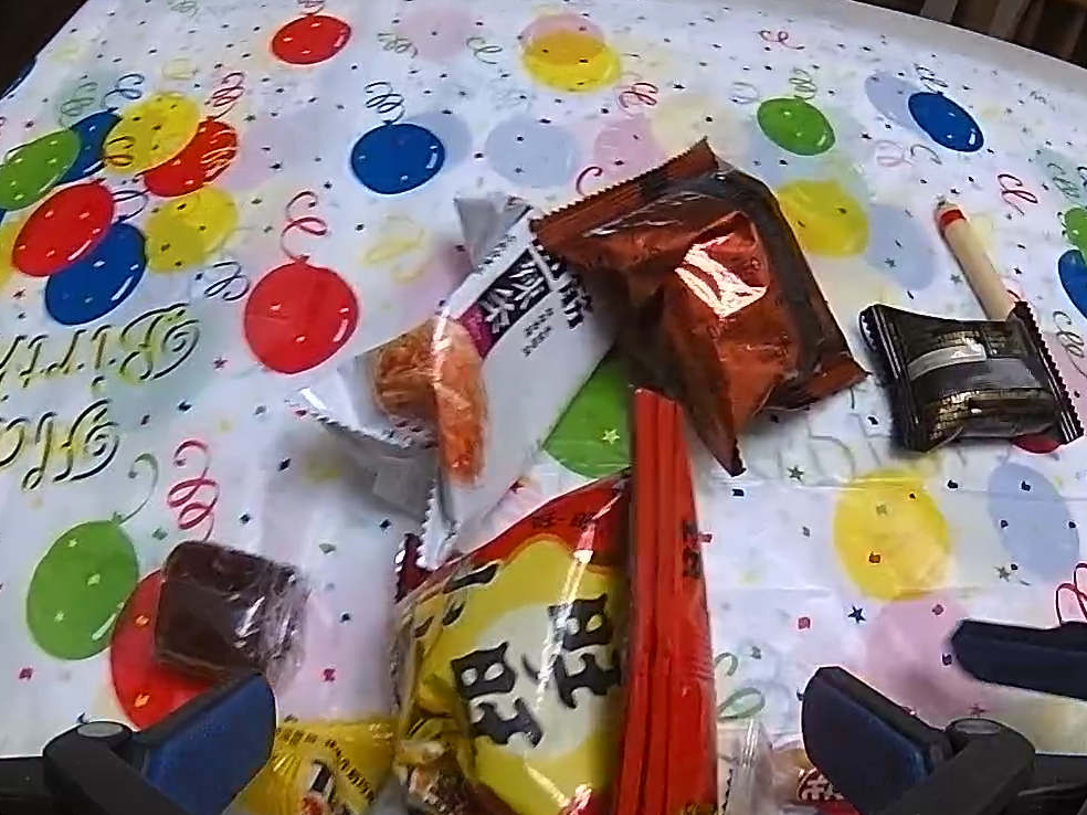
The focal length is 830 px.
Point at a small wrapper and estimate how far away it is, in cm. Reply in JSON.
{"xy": [729, 323], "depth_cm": 22.5}
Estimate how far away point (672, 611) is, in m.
0.151
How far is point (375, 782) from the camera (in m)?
0.189
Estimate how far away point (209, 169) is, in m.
0.301
